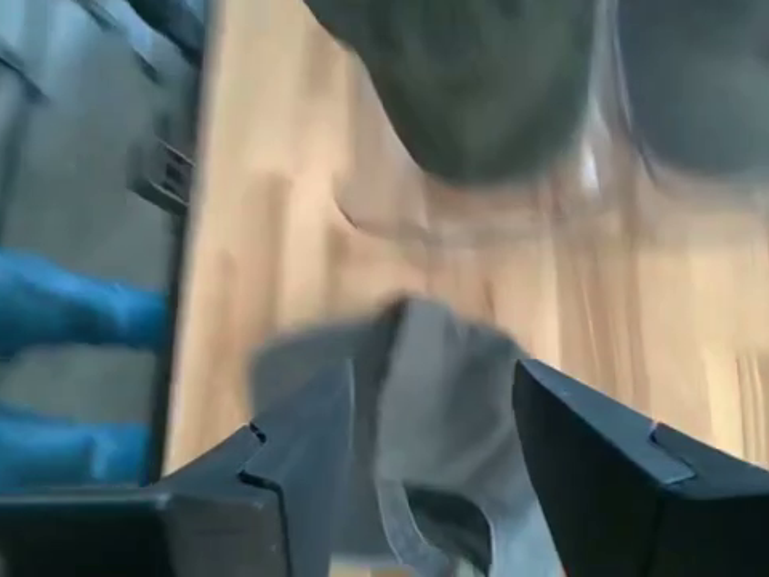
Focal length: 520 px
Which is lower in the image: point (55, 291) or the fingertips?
In the image, the fingertips appear lower than point (55, 291).
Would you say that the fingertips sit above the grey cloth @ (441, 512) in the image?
Yes.
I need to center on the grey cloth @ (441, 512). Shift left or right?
Right!
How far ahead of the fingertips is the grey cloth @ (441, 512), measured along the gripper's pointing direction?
Something like 14.6 cm.
